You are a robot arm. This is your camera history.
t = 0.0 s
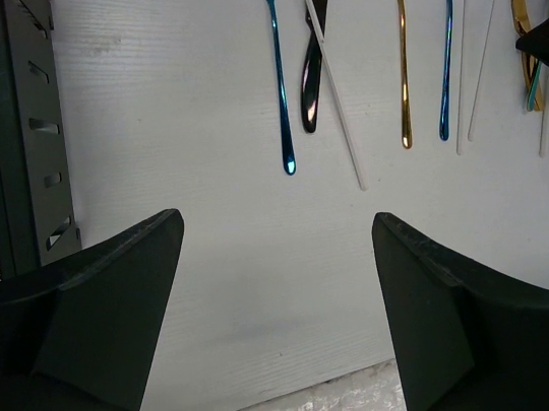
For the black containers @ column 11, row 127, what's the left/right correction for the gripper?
Left: 11.8 cm
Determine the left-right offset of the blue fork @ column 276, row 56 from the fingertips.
Left: 1.0 cm
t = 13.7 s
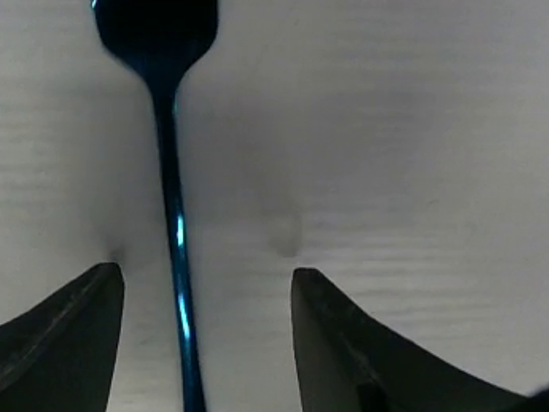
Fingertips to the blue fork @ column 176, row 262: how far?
Approximately 0.8 cm
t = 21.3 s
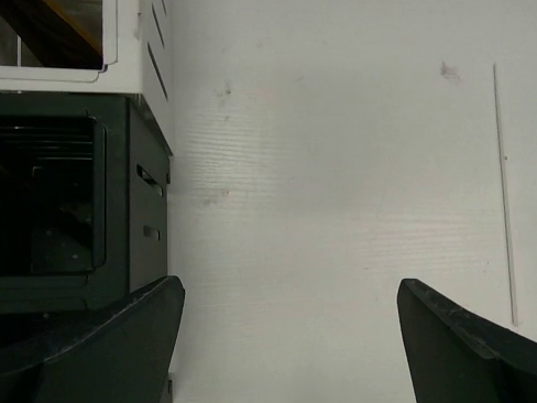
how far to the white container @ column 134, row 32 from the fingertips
Approximately 15.2 cm
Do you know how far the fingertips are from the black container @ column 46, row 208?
Approximately 23.3 cm
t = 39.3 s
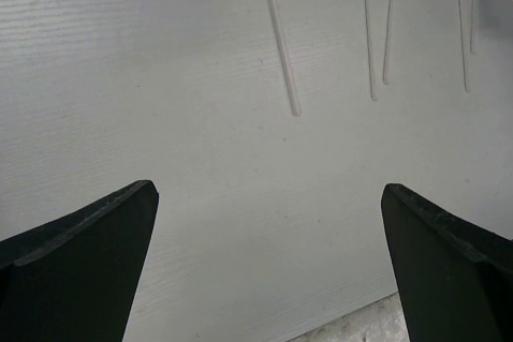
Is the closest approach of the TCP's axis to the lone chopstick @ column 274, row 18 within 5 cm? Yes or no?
No
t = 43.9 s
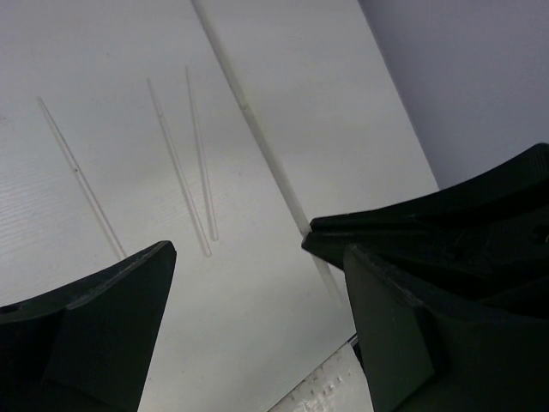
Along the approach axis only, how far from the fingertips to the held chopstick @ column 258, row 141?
Approximately 29.6 cm
